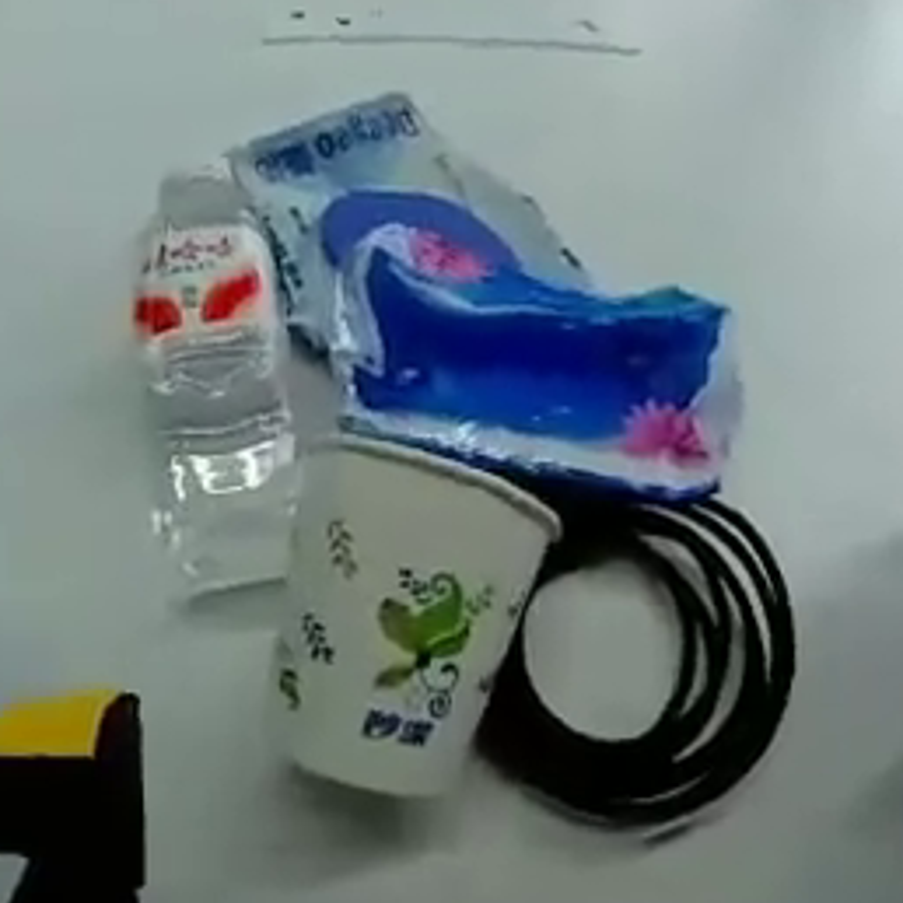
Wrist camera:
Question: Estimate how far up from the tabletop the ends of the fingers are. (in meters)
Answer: 0.10 m

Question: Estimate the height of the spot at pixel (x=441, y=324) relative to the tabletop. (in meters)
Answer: 0.04 m

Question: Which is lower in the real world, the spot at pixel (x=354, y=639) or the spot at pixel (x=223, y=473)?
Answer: The spot at pixel (x=223, y=473)

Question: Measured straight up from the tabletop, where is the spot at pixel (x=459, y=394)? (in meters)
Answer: 0.03 m

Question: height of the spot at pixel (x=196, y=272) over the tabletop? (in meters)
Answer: 0.06 m

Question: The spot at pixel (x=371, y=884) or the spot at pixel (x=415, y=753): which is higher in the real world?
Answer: The spot at pixel (x=415, y=753)

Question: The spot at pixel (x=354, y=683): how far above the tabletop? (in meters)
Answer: 0.06 m

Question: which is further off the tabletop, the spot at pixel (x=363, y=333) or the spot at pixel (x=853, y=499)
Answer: The spot at pixel (x=363, y=333)

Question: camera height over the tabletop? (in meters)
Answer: 0.23 m

